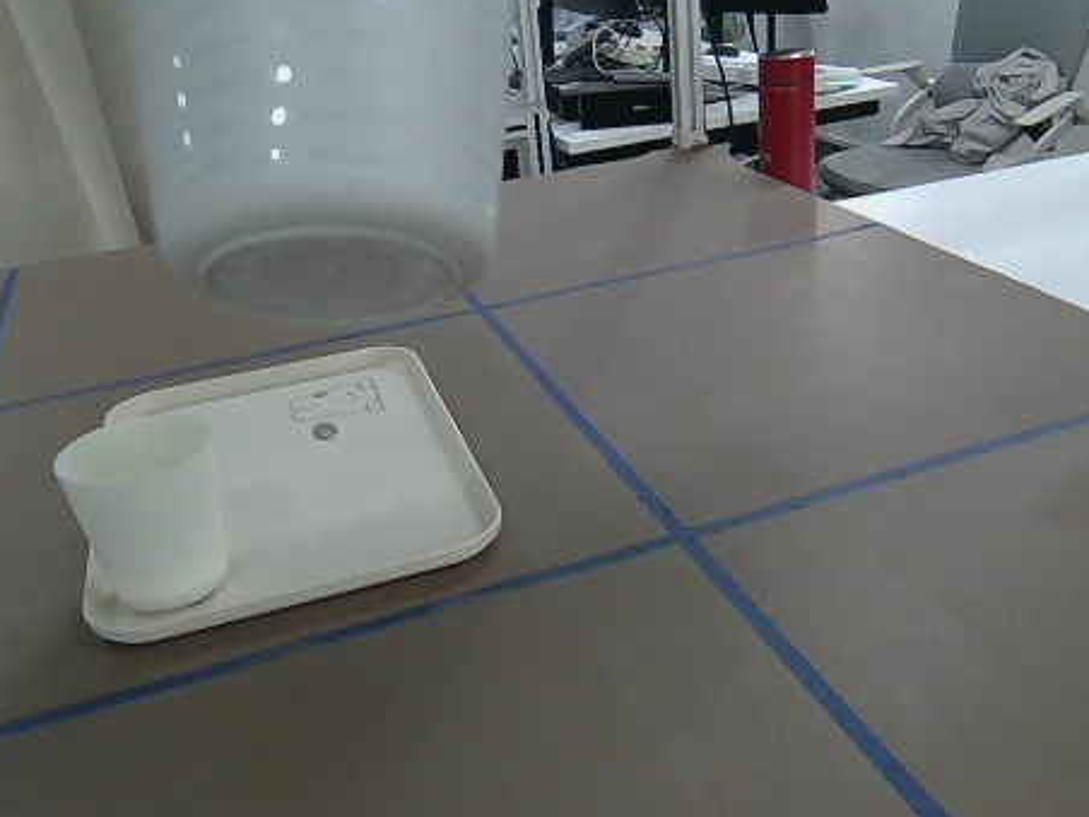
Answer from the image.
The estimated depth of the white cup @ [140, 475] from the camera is 58.4 cm.
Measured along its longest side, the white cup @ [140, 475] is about 10.1 cm.
